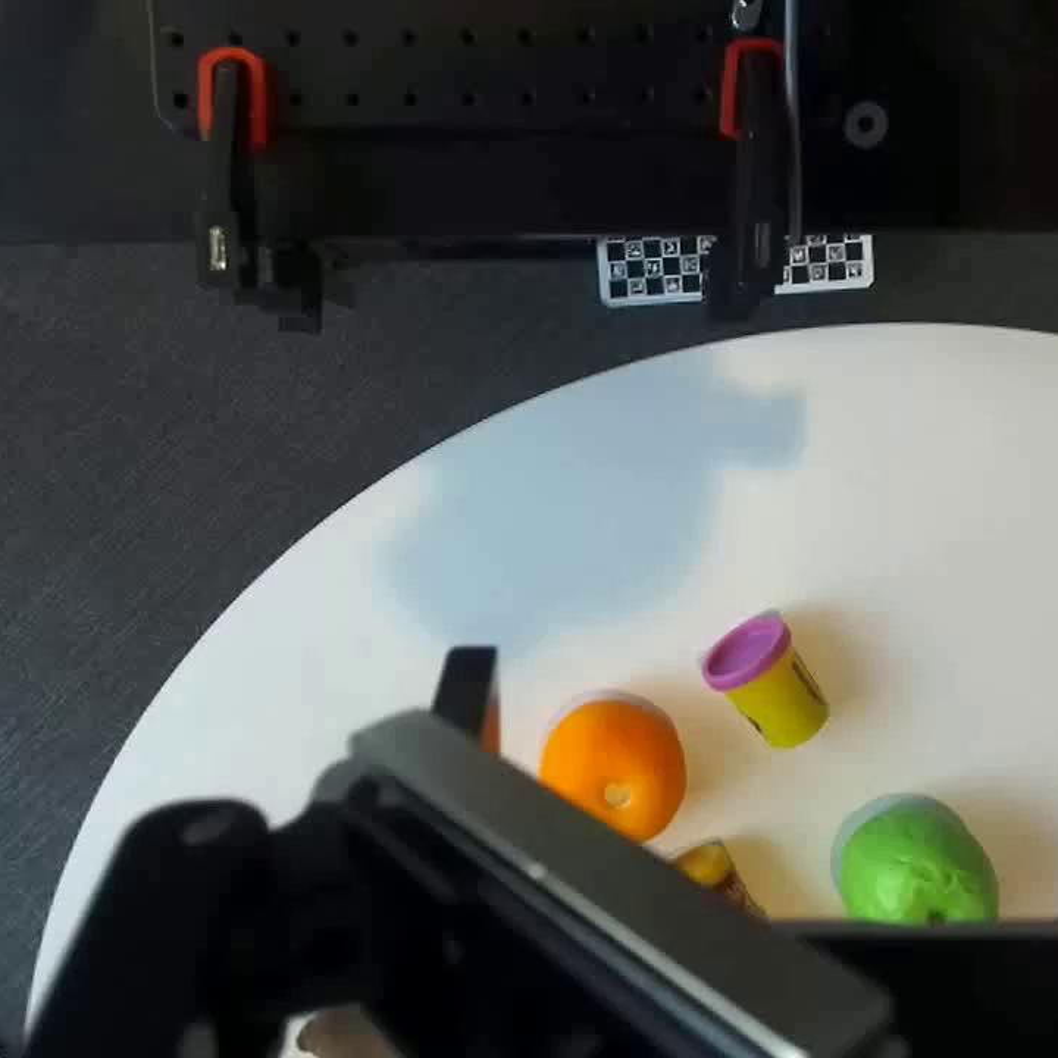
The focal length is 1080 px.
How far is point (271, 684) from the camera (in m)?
0.596
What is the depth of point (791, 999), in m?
0.073
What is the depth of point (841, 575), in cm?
57.1
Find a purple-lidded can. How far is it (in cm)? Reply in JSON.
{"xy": [769, 682], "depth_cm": 53.5}
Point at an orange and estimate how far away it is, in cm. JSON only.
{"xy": [613, 766], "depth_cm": 53.8}
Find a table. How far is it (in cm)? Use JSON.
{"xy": [1008, 472], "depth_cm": 55.5}
